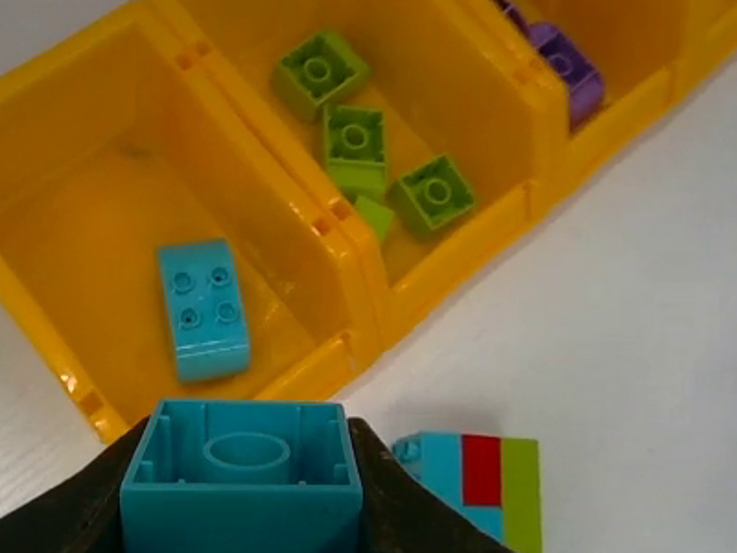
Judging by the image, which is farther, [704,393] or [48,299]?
[704,393]

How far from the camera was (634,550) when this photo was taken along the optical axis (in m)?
0.37

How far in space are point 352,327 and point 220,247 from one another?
67 mm

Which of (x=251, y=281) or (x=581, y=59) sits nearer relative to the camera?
(x=251, y=281)

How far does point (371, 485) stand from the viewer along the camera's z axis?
10.3 cm

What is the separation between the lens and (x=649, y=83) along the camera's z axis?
0.41 m

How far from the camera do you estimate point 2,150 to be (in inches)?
11.11

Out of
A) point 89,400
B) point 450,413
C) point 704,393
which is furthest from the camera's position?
point 704,393

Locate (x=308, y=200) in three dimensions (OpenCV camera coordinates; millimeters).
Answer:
(-24, -30, 287)

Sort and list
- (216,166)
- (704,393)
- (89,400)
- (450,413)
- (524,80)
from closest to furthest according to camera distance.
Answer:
(89,400) < (216,166) < (524,80) < (450,413) < (704,393)

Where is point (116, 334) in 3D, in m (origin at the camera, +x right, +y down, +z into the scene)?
(-0.115, 0.026, 0.318)

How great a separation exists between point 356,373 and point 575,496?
0.450 ft

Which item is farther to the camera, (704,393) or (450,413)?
(704,393)

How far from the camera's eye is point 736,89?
492 millimetres

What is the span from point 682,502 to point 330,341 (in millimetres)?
216

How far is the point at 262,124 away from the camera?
291mm

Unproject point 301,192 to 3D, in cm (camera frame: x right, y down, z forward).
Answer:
(-2.7, -3.2, 28.7)

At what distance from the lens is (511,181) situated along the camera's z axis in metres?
0.37

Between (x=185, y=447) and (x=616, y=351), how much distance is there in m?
0.32

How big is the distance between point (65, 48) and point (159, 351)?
133 millimetres

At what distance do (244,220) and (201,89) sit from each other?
61mm

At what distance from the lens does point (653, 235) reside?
1.428 feet

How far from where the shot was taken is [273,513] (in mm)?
97
